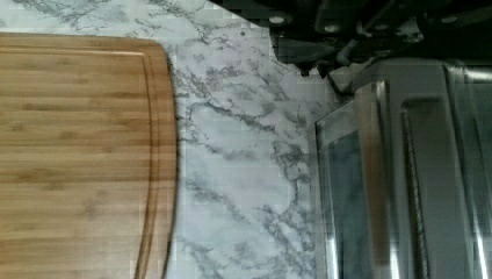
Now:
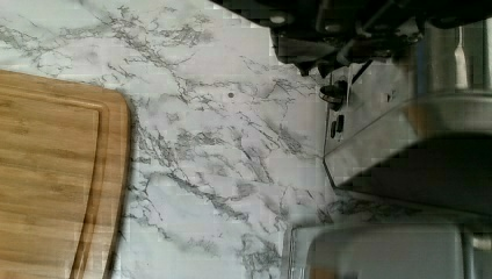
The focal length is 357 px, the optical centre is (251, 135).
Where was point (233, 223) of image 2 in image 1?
[264, 134]
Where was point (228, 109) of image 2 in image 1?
[242, 46]
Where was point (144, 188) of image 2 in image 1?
[189, 117]
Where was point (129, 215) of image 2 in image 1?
[181, 138]
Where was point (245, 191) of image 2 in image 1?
[268, 109]
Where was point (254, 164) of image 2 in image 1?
[272, 87]
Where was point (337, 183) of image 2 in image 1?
[341, 89]
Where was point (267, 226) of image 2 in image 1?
[290, 133]
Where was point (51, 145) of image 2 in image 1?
[109, 90]
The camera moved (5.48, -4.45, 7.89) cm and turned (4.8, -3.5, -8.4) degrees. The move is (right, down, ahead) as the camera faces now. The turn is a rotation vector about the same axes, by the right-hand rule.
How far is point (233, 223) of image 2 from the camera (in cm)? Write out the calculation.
In image 1: (264, 134)
Lens distortion: small
Corrected for the turn = (264, 134) rotated by (-4.8, 3.5, 8.4) degrees = (284, 167)
Shift in y = 167 - 223 = -56 px
Pixels from centre = 167 - 135 = 32 px
Depth = (focal length · move down - pixels from centre · move ahead) / shift = (357 · (-4.45) - 32 · 7.89) / (-56) = (-1588.65 - 252.48) / (-56) = -1841.13 / (-56) = 32.9 cm
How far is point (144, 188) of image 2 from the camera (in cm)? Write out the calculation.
In image 1: (189, 117)
Lens distortion: small
Corrected for the turn = (189, 117) rotated by (-4.8, 3.5, 8.4) degrees = (212, 140)
Shift in x = 212 - 144 = 68 px
Pixels from centre = 212 - 251 = -39 px
Depth = (focal length · move right - pixels from centre · move ahead) / shift = (357 · 5.48 - (-39) · 7.89) / 68 = (1956.36 - (-307.71)) / 68 = 2264.07 / 68 = 33.3 cm
